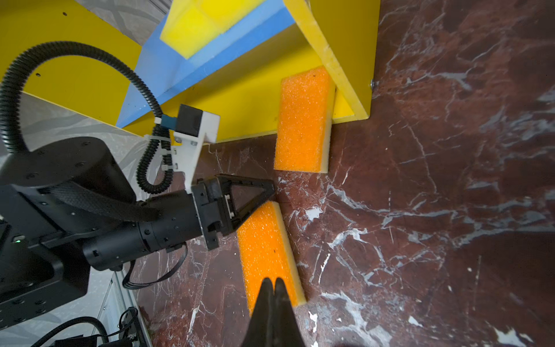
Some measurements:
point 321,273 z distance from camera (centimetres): 20.7
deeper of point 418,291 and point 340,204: point 340,204
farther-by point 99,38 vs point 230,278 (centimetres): 13.0
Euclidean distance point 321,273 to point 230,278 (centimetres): 14.9
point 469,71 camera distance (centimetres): 17.0
